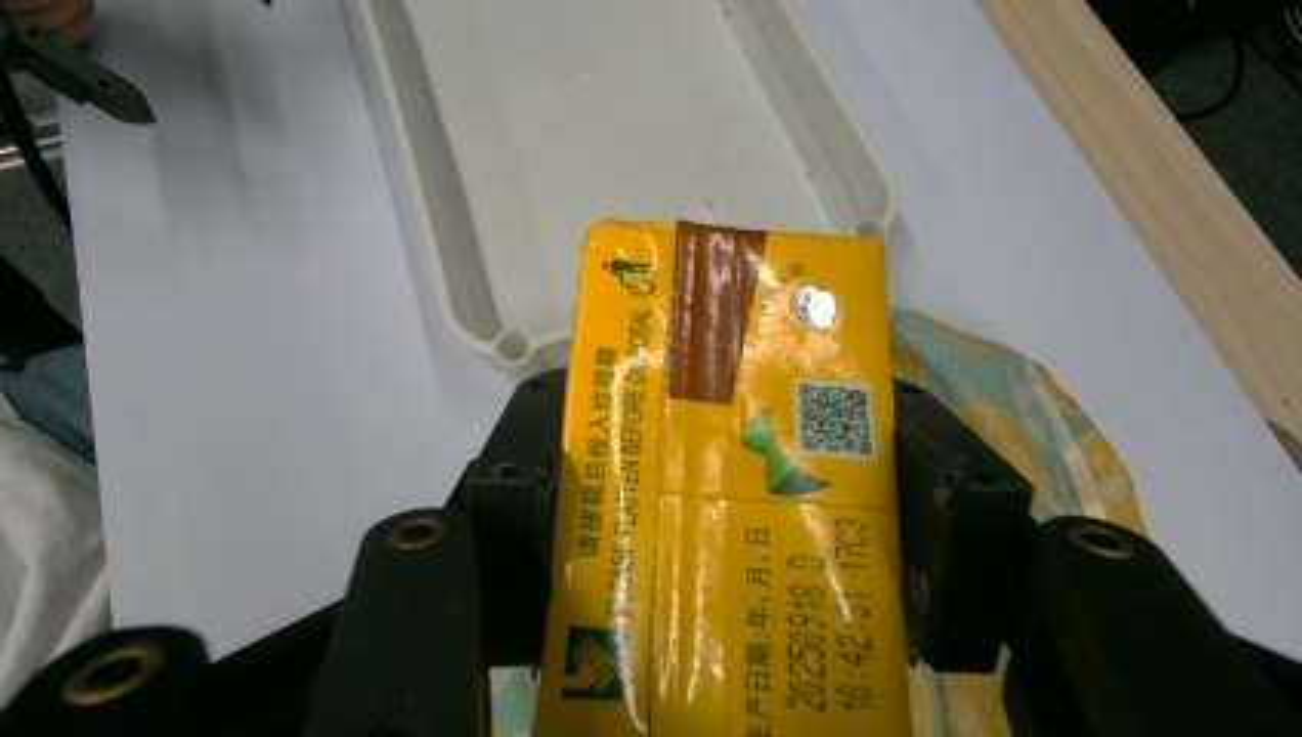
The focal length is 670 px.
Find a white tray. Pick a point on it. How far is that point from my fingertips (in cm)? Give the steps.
Where the fingertips would meet: pixel (703, 407), depth ~ 11.2 cm
White tray: pixel (575, 112), depth ~ 35.7 cm
Forward = object depth - fingertip depth = 35.7 - 11.2 = 24.5 cm
Right of the fingertips ~ -4.9 cm
Down from the fingertips ~ -14.4 cm
Distance = sqrt(forward**2 + right**2 + down**2) = sqrt(24.5**2 + (-4.9)**2 + (-14.4)**2) = 28.8 cm
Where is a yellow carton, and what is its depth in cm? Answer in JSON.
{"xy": [726, 624], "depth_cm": 6.8}
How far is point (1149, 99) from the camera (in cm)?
39.5
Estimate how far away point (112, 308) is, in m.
0.312
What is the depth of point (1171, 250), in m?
0.361
